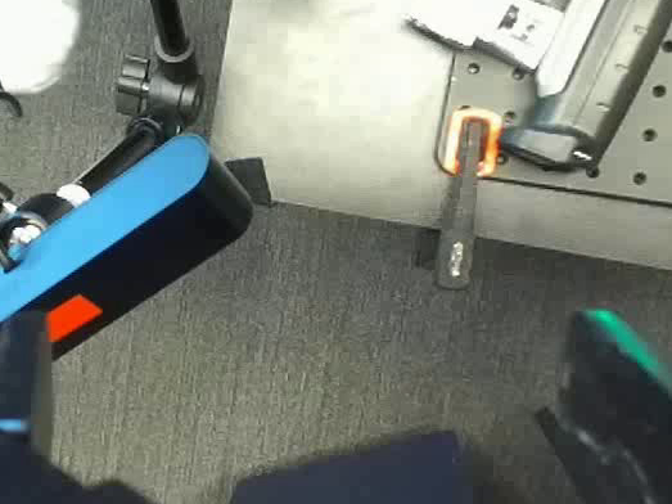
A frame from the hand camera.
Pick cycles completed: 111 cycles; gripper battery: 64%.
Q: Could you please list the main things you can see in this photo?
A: In view are a blue and black object with an orange-red patch, a black jointed arm, a light grey panel, a board with holes, a dark bar-like object with a glowing orange outline near one end, and dark gripper fingers at the edges.
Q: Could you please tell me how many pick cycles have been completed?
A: 111 pick cycles have been completed.
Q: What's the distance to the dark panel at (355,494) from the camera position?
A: 124 cm
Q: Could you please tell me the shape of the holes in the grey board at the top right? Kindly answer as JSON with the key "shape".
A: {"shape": "round"}
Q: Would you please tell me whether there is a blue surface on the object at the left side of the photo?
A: Yes, the object at the left has a blue surface.
